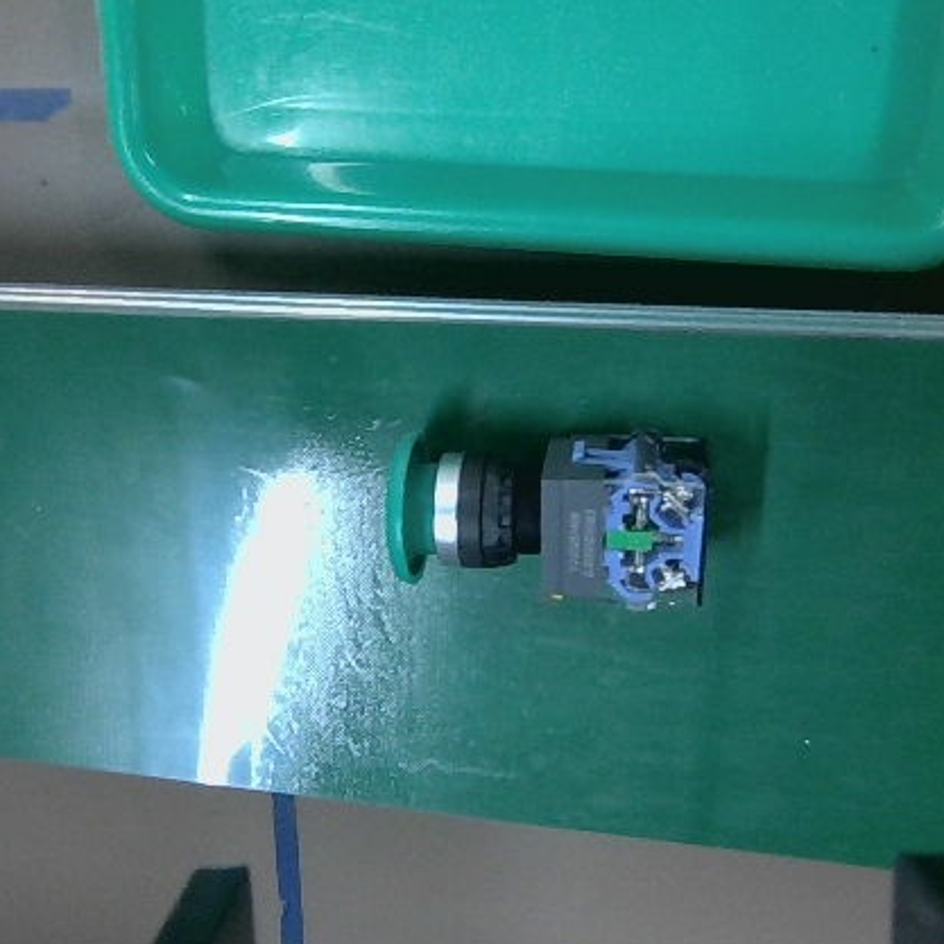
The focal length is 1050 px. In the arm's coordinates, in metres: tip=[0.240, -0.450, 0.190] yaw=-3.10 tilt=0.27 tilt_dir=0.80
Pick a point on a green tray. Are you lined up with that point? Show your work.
Green tray: at (702, 109)
Where the gripper would land: (622, 615)
Gap right in the image ≈ 0.014 m
Gap up in the image ≈ 0.121 m
Image right, in the arm's axes = (cos(yaw), sin(yaw)) = (cos(-3.10), sin(-3.10)) = (-0.999, -0.042)
Image up, in the arm's axes = (-sin(yaw), cos(yaw)) = (0.042, -0.999)
Move = gap right × image right + gap up × image up = 0.014 × (-0.999, -0.042) + 0.121 × (0.042, -0.999) = (-0.009, -0.121) m
New position = tip + move = (0.240, -0.450) + (-0.009, -0.121) = (0.231, -0.571) m
Length of the move = √((-0.009)² + (-0.121)²) = 0.121 m
Lined up (within 0.02 m)? 0.121 ≥ 0.02, so no
